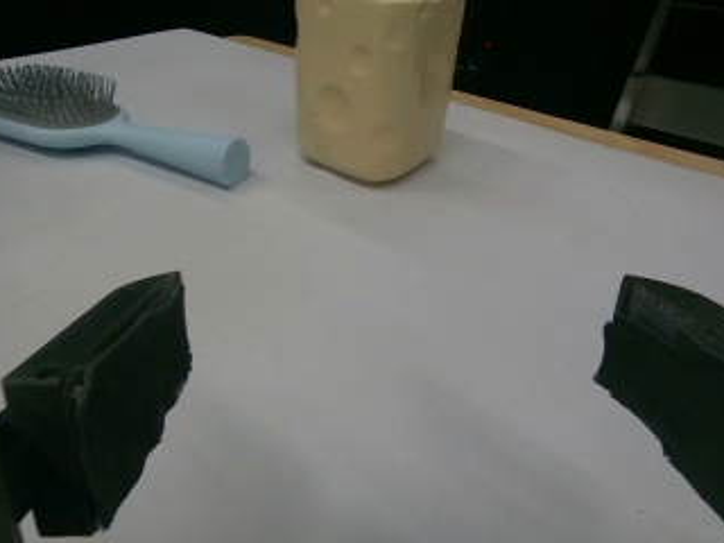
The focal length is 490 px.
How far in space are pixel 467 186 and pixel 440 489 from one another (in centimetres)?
21.9

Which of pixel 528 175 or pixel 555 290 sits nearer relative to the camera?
pixel 555 290

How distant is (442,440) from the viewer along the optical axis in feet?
0.58

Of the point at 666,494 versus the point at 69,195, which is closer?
the point at 666,494

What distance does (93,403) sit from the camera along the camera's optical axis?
63mm

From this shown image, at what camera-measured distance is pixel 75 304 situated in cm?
21.7

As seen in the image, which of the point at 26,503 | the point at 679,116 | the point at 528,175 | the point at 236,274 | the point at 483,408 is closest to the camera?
the point at 26,503

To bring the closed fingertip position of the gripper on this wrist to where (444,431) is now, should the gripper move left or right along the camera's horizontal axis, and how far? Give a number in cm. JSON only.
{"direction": "right", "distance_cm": 2.5}

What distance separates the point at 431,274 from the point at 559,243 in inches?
3.43

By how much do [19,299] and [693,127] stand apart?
1.77 m

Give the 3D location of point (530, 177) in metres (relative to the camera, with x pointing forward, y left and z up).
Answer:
(0.352, -0.119, 0.066)

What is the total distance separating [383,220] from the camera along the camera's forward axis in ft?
0.96

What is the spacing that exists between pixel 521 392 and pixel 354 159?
0.18 meters

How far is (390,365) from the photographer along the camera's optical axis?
0.20m

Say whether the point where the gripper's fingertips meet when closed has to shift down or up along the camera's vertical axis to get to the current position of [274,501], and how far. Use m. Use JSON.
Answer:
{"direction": "down", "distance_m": 0.066}

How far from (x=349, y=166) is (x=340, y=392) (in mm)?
172

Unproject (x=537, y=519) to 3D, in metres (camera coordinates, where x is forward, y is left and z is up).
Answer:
(0.155, -0.055, -0.078)

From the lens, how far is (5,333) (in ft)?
0.66

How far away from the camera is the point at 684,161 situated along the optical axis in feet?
1.33

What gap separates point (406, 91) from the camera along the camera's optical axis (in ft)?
0.95

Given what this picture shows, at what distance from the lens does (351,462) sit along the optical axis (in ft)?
0.55

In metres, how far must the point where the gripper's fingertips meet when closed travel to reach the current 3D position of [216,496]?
0.09

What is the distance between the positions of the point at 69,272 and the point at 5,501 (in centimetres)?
21.5

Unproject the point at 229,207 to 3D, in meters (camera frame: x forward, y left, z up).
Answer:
(0.294, 0.080, 0.039)

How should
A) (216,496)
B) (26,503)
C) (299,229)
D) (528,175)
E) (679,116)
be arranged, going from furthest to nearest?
(679,116) > (528,175) > (299,229) > (216,496) > (26,503)

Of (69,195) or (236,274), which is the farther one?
(69,195)

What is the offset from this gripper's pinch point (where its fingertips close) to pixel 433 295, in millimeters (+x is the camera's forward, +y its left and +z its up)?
(127, -29, -5)
